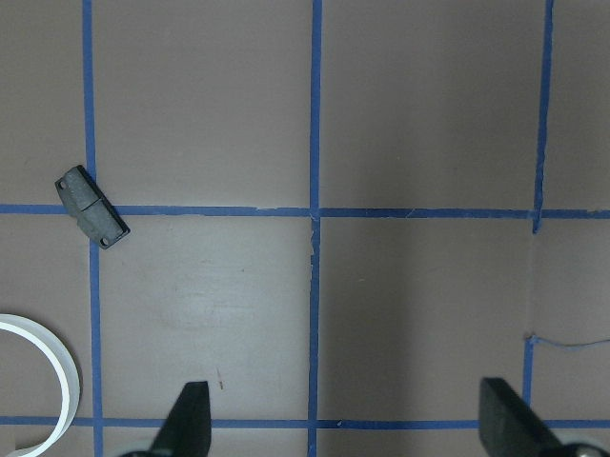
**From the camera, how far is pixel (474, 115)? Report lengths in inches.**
18.6 in

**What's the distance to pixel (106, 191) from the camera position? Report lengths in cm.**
47.7 cm

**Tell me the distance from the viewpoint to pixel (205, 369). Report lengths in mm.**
494 mm

